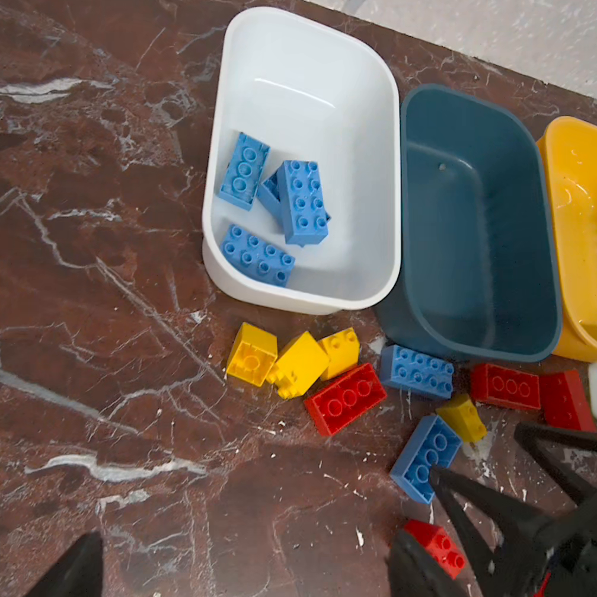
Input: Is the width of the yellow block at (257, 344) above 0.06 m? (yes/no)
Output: No.
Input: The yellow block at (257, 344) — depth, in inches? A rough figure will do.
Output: Roughly 12 in from the viewpoint.
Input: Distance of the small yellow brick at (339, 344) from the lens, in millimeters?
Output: About 328 mm from the camera.
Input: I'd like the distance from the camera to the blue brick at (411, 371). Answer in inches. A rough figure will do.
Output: Estimated at 14 in.
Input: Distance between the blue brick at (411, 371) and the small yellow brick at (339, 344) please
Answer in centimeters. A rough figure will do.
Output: Straight line: 8 cm.
